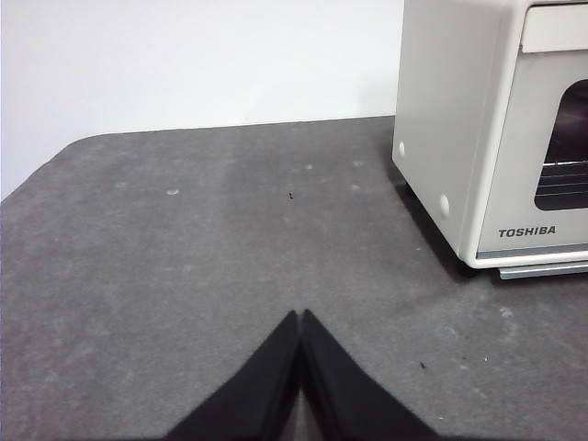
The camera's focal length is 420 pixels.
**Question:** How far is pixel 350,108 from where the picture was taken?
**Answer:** It's 71.9 centimeters away.

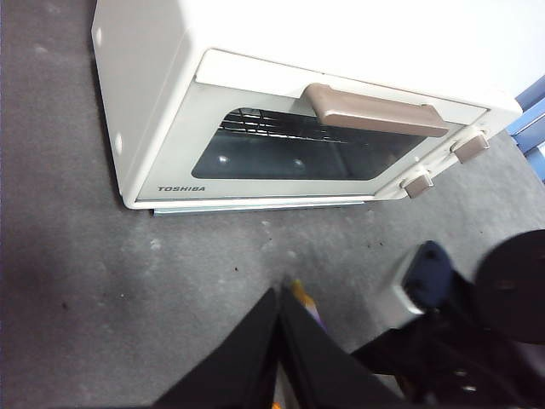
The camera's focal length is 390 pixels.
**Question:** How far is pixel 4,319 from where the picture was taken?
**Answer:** It's 26.4 centimeters away.

